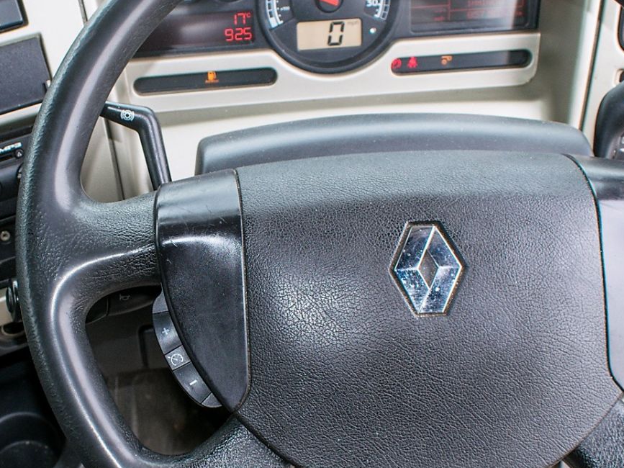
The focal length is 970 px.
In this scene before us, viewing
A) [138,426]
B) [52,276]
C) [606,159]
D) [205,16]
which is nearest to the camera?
[52,276]

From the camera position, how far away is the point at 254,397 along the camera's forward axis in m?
0.74

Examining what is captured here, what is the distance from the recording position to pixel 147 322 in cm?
135

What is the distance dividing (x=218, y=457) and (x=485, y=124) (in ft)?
1.54

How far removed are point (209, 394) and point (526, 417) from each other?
0.24 metres

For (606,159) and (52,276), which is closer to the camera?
(52,276)

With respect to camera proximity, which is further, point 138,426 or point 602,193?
point 138,426

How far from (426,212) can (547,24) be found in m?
0.61

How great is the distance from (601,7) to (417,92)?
235 millimetres

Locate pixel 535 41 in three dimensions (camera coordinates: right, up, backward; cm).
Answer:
(28, 25, -132)

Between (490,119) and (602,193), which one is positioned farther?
(490,119)

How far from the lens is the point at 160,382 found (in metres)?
1.68

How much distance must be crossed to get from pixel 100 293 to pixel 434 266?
264 millimetres

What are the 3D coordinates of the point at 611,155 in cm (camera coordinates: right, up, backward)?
(35, 9, -122)

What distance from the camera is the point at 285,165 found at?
0.82 metres

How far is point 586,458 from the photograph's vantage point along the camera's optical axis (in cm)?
78

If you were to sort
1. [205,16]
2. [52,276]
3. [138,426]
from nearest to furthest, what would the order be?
[52,276] < [205,16] < [138,426]

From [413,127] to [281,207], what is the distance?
0.80 ft

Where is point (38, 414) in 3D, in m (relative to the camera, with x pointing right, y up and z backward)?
(-0.42, -0.28, -1.46)

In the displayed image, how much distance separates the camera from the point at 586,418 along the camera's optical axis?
2.53 ft

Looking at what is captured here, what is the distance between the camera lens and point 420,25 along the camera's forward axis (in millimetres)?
1271

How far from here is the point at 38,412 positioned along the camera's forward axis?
146 centimetres

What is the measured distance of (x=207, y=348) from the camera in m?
0.75
